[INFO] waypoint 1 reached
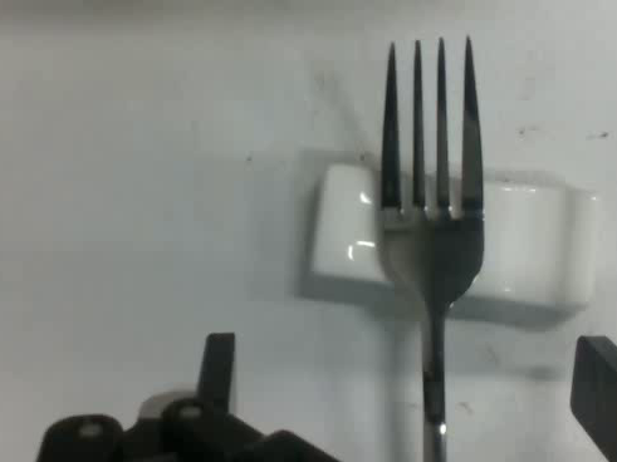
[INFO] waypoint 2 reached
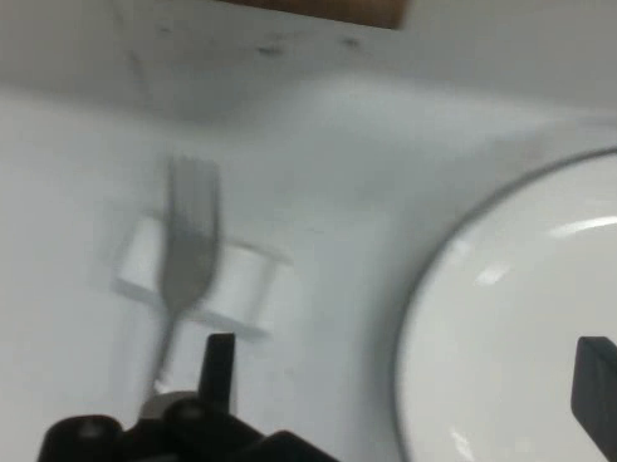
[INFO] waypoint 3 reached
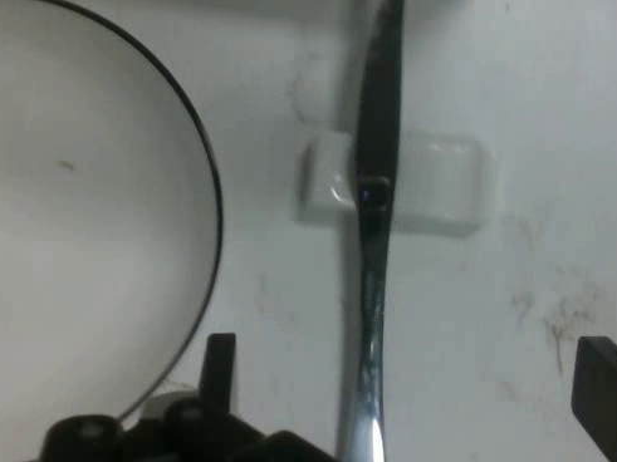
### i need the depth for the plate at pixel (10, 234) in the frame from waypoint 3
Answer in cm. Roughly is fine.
29 cm.

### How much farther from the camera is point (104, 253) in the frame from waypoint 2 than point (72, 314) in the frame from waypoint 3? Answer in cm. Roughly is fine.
6 cm.

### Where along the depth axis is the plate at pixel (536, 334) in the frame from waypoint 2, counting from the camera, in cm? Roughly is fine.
30 cm.

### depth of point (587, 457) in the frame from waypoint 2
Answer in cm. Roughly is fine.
29 cm.

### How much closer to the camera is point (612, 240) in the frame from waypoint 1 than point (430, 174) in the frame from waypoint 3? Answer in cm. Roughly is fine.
8 cm.

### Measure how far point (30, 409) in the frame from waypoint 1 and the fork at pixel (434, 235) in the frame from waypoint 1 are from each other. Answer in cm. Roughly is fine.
13 cm.

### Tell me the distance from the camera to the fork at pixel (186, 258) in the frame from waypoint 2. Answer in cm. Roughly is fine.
34 cm.

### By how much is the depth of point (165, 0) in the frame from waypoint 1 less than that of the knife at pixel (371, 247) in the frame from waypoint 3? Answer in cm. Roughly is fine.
5 cm.

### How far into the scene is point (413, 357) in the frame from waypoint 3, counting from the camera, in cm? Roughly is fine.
30 cm.

